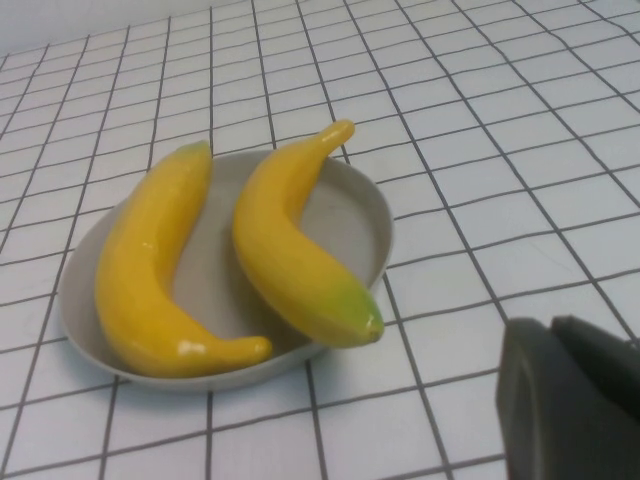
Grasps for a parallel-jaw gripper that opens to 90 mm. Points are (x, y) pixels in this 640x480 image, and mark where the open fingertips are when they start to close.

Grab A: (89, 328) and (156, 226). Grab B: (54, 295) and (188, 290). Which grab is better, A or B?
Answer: B

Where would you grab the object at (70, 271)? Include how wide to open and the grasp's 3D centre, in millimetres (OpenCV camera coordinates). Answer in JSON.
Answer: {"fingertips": [[47, 321], [197, 260]], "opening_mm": 90, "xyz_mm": [-113, 22, 357]}

